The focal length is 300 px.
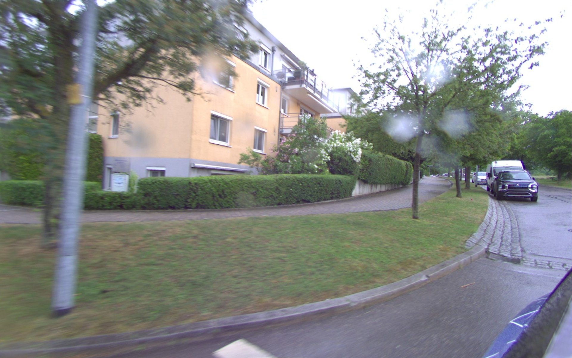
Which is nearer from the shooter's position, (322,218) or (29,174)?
(322,218)

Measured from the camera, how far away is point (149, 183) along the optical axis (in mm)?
9788

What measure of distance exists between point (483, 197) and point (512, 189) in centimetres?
402

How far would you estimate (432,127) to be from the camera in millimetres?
7021

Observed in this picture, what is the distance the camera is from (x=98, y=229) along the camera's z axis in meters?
5.46

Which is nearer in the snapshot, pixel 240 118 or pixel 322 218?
pixel 322 218

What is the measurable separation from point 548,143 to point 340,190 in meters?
32.6

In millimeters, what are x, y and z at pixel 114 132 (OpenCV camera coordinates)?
(-9168, -2235, 16138)

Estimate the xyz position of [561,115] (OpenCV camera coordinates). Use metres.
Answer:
(29.70, -6.18, 31.42)

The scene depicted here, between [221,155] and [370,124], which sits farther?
[221,155]

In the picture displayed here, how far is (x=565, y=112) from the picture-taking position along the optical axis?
32142 mm

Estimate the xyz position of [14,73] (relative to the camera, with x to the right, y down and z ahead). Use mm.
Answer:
(-4123, -1505, 4554)

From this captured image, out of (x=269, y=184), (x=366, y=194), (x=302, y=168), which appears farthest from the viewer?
(x=366, y=194)

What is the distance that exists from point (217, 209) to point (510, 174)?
1827cm

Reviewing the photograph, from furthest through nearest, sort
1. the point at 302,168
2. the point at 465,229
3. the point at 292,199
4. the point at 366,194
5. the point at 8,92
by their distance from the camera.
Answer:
the point at 366,194 > the point at 302,168 > the point at 292,199 > the point at 465,229 > the point at 8,92

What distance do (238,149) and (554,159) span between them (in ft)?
124

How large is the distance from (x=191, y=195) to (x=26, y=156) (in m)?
6.86

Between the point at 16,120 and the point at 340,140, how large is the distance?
13.2 meters

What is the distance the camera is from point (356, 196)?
48.1ft

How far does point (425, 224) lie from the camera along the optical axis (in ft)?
23.0

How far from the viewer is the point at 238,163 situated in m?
16.0

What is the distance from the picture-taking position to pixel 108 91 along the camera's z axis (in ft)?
19.7

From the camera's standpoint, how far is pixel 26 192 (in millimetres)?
10376
